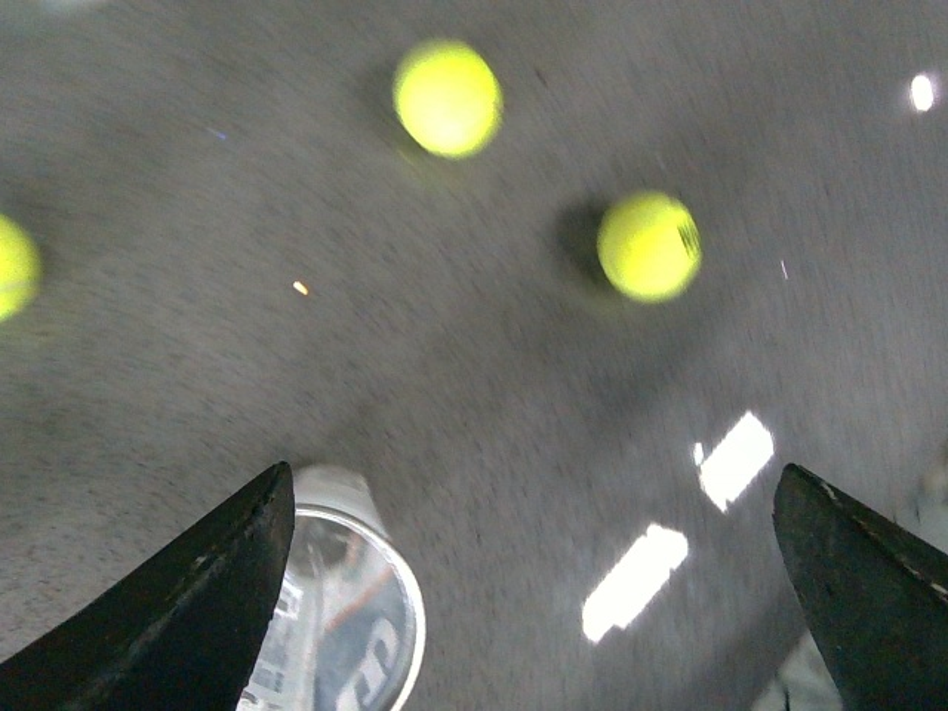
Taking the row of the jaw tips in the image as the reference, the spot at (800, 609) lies below it.
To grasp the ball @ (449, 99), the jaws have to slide left.
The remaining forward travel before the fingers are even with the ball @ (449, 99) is 35.0 centimeters.
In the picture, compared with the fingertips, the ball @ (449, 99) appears higher.
